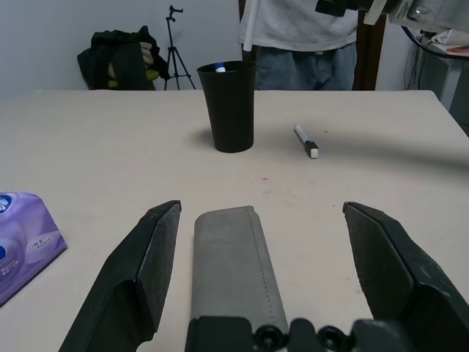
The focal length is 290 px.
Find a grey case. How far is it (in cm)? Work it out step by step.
Pixel: (233, 278)
Opposite edges: (193, 266), (272, 269)
Apparent size = √((272 - 193)² + (269 - 266)²) = 79 px
Physical size ≈ 5.7 cm
Distance = focal length × physical size / apparent size = 290 × 5.7 / 79 = 20.9 cm
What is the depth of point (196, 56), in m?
2.207
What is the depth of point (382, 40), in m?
1.733
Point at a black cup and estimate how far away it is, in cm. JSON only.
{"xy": [229, 91], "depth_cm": 36.4}
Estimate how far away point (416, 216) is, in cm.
26.5
